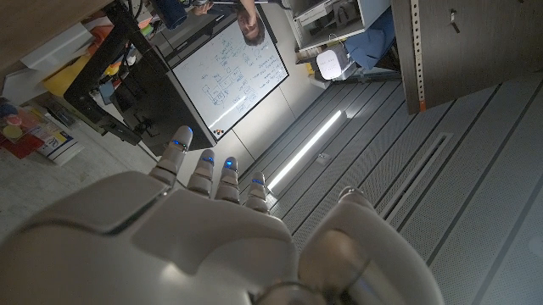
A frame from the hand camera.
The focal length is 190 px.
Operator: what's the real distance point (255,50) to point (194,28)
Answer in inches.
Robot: 23.2 inches.
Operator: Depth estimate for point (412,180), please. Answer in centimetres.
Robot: 140.6 centimetres.
